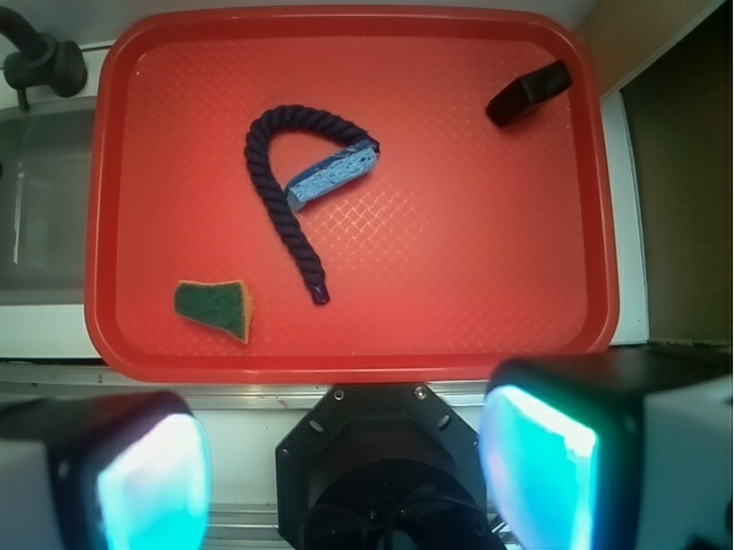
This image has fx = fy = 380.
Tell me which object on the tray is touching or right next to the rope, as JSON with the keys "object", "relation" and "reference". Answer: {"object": "light blue sponge-like piece", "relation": "next to", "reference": "rope"}
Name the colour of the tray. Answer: Red
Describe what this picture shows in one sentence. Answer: A red tray seen from above holds a dark twisted rope, a light blue sponge-like piece, a green and orange scouring sponge piece and a black block, with a robot gripper's glowing fingertips at the bottom edge.
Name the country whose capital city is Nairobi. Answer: Kenya
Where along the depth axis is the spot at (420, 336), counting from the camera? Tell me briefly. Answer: The depth is 29.4 cm.
